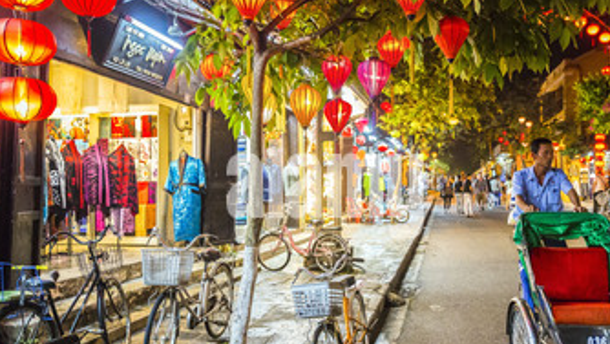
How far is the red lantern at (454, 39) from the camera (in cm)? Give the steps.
Edge pixels: (466, 21), (445, 58)
Actual size ≈ 34.6 cm
Size in pixels = √((466 − 445)² + (58 − 21)²) = 43 px
Focal length ≈ 510 px
Depth = focal length × actual size / size in pixels = 510 × 34.6 / 43 = 410.4 cm
